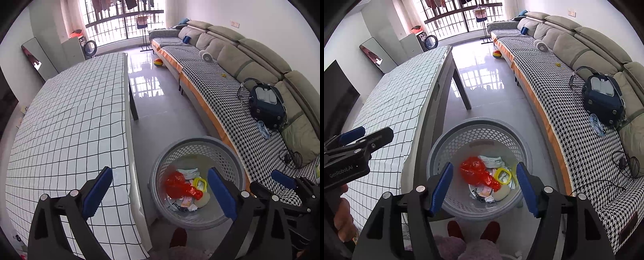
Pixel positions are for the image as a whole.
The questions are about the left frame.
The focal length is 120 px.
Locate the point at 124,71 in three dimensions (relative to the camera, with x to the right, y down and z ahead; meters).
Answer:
(-0.178, -0.314, 0.543)

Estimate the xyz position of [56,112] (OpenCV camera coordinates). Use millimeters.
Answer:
(-486, -102, 416)

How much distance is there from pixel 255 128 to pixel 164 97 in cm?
116.3

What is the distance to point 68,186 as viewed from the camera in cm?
24.4

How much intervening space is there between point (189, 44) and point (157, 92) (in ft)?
3.92

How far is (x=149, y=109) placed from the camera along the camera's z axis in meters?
1.43

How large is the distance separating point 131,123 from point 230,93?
1029 millimetres

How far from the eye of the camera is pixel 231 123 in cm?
70.6

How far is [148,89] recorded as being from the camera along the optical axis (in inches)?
65.57

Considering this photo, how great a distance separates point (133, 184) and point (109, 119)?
22.0 centimetres

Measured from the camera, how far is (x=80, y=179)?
0.848 ft

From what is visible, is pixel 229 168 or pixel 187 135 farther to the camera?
pixel 187 135

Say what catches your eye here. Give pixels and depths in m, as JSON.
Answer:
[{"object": "tabletop", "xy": [70, 120], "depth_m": 0.377}]

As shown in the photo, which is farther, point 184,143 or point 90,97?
point 90,97

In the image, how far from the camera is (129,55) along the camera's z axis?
254.2cm

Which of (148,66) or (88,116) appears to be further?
(148,66)

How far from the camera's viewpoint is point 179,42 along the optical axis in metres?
1.75

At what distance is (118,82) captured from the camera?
19.02 inches
